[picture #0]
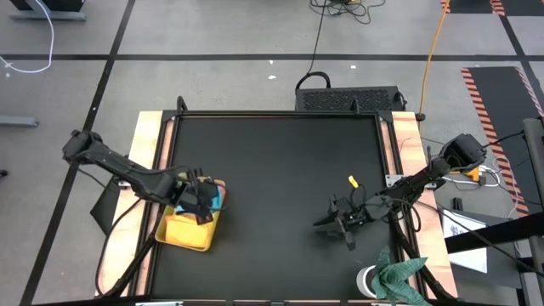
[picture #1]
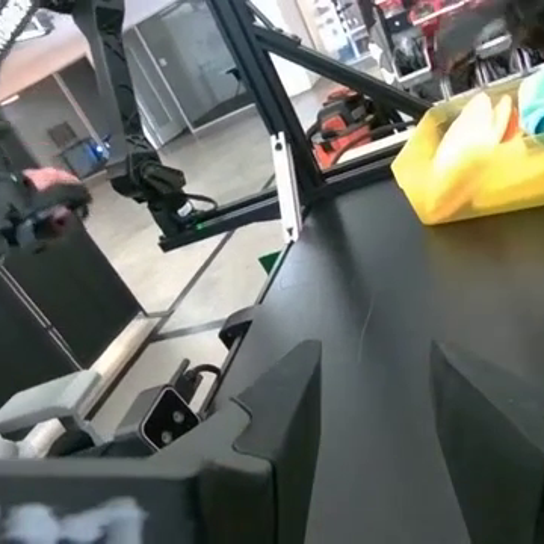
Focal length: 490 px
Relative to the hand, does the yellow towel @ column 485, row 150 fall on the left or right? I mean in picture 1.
Right
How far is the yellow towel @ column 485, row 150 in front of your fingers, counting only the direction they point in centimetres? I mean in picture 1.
Approximately 32.6 cm
